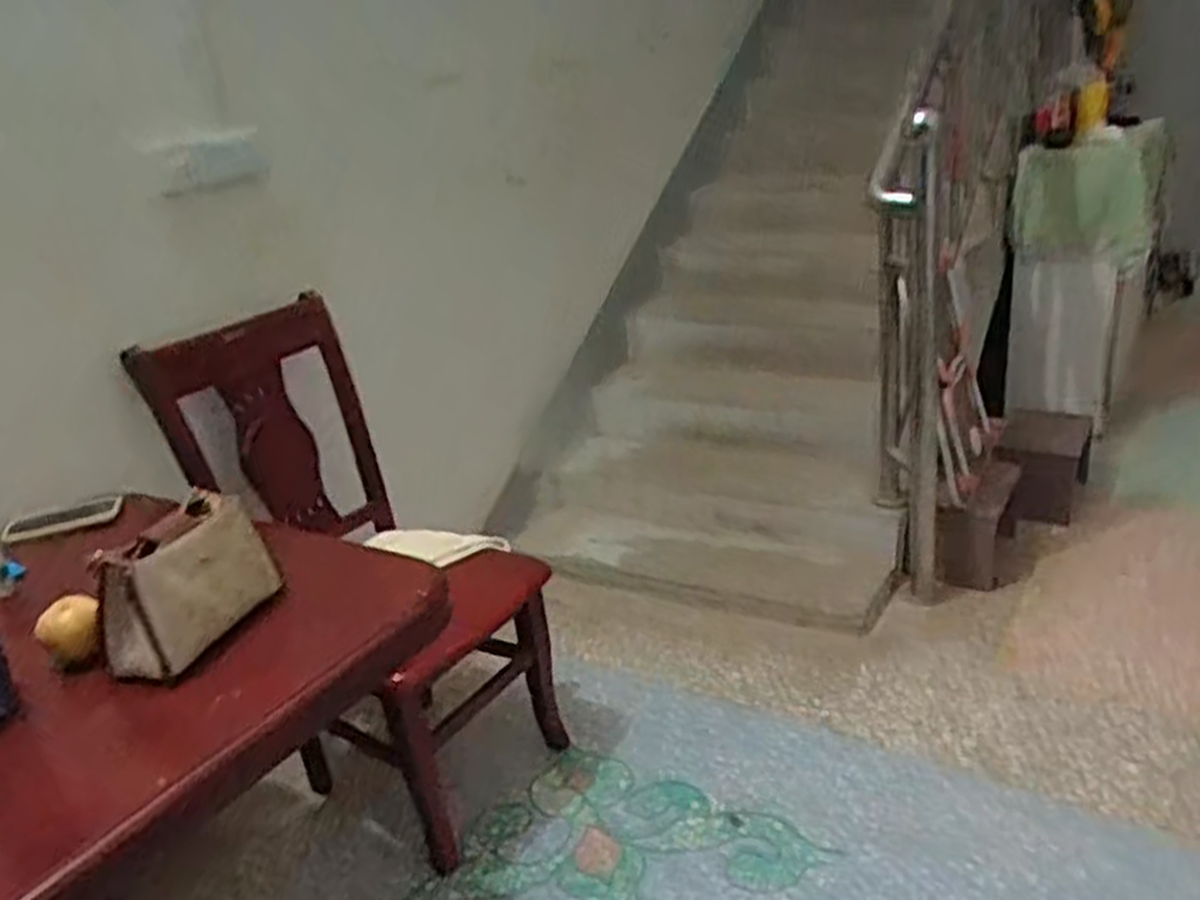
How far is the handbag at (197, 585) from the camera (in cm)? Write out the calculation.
Endpoints: (103, 647), (265, 542)
True size ~ 22.0 cm
Apparent size = sqrt((265 - 103)**2 + (647 - 542)**2) = 193 px
Focal length ~ 960 px
Depth = focal length * true size / apparent size = 960 * 22.0 / 193 = 109.4 cm
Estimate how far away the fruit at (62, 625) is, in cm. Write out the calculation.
Endpoints: (67, 594), (67, 664)
True size ~ 7.9 cm
Apparent size = 664 - 594 = 70 px
Depth = focal length * true size / apparent size = 960 * 7.9 / 70 = 108.3 cm
